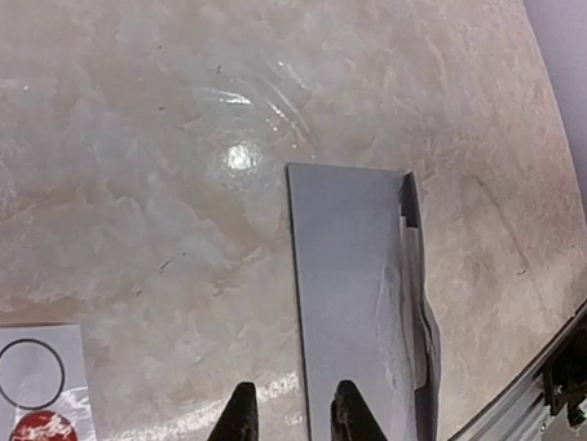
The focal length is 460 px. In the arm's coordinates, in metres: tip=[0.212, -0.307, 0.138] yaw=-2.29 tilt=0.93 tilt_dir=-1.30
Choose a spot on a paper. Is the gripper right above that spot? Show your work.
Paper: pixel (17, 382)
Spot straight below the gripper: (130, 345)
Offset right in the picture ~ -0.054 m
Offset up in the picture ~ -0.018 m
Picture right, in the arm's axes = (cos(yaw), sin(yaw)) = (cos(-2.29), sin(-2.29)) = (-0.659, -0.752)
Picture up, in the arm's axes = (-sin(yaw), cos(yaw)) = (0.752, -0.659)
Move = offset right * picture right + offset up * picture up = -0.054 * (-0.659, -0.752) + (-0.018) * (0.752, -0.659) = (0.022, 0.052) m
New position = tip + move = (0.212, -0.307) + (0.022, 0.052) = (0.234, -0.255) m
Length of the move = sqrt(0.022**2 + 0.052**2) = 0.056 m
Lined up (within 0.02 m)? 0.056 >= 0.02, so no
